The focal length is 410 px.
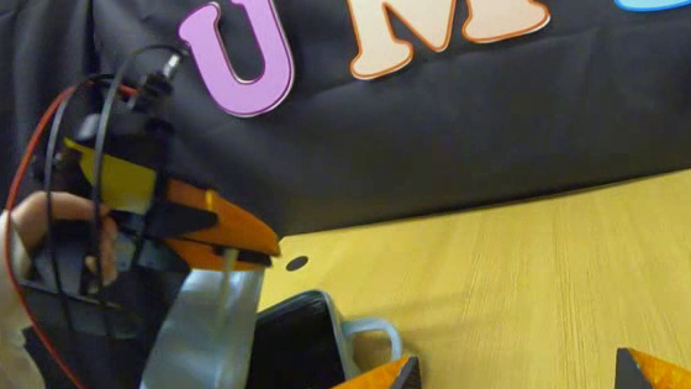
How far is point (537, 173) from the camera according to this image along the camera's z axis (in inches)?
26.27

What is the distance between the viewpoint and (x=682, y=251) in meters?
0.37

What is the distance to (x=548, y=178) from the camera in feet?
2.17

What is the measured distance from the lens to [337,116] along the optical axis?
76.0 cm

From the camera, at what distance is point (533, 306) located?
44.1cm

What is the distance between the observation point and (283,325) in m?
0.55

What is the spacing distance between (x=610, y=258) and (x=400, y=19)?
56.5 cm

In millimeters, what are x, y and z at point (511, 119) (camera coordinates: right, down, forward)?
(283, -153, 637)

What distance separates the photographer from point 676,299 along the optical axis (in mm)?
316

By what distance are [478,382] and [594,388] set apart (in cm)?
12.9

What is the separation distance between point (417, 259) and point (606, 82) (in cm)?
48.3

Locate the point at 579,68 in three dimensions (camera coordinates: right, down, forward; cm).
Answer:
(37.2, -24.9, 54.7)

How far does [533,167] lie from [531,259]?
0.23 m

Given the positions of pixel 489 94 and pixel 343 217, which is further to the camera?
pixel 343 217

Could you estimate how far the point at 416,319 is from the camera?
20.80 inches

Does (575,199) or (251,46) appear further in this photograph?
(251,46)

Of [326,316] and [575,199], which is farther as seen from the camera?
[575,199]
